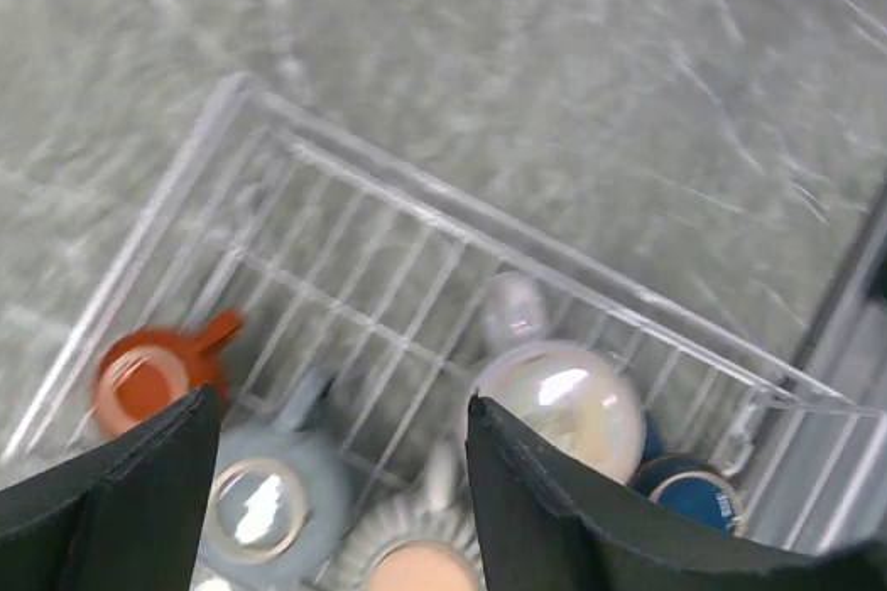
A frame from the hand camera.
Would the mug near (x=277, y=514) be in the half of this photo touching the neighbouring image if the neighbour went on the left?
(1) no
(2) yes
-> (2) yes
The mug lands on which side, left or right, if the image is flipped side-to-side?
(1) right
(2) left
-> (1) right
